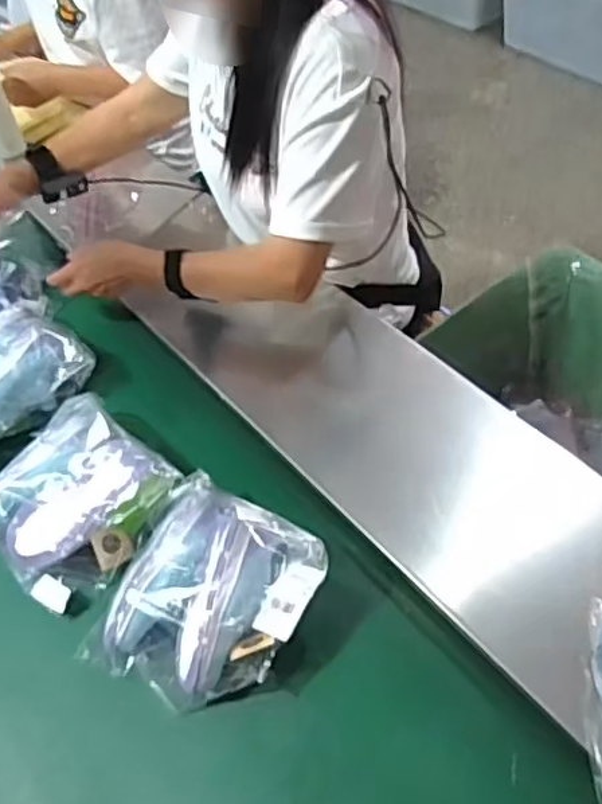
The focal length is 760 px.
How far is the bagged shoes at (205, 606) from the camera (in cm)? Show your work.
Endpoints: (277, 514), (165, 703)
Actual span ≈ 22.5 cm
Span in pixels = sqrt((277 - 165)^2 + (703 - 514)^2) = 220 px
Distance from the camera = focal length * actual span / span in pixels = 760 * 22.5 / 220 = 77.7 cm
